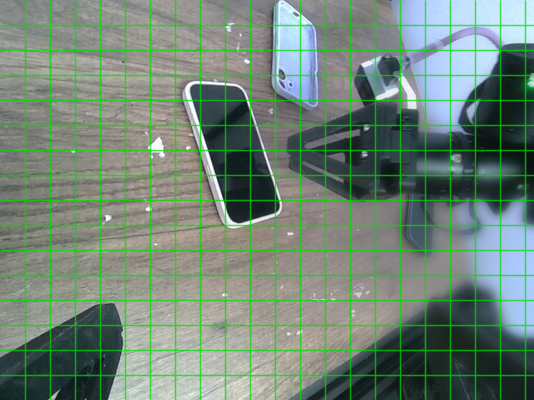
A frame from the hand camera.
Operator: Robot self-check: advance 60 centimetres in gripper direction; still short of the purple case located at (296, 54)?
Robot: no
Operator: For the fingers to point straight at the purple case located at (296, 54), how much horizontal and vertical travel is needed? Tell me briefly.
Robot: Roughly 3.6 centimetres right and 6.9 centimetres up.
